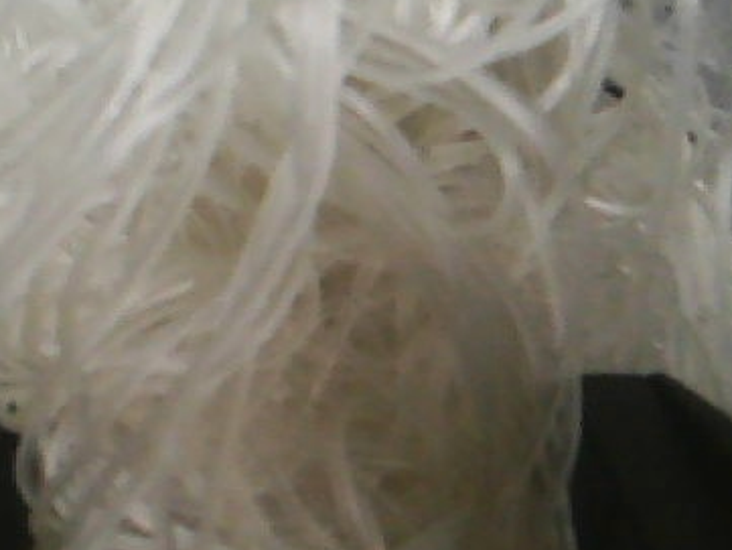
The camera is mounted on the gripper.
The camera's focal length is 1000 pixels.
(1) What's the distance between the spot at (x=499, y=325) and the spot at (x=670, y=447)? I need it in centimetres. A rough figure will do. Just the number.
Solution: 2
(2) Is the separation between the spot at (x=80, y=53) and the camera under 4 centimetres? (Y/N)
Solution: N
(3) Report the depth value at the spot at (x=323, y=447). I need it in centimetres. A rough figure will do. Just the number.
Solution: 10
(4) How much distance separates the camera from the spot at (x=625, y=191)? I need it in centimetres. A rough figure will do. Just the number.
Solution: 15
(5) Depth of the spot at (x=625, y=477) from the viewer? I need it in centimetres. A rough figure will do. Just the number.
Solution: 9
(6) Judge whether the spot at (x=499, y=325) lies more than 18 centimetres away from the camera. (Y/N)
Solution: N
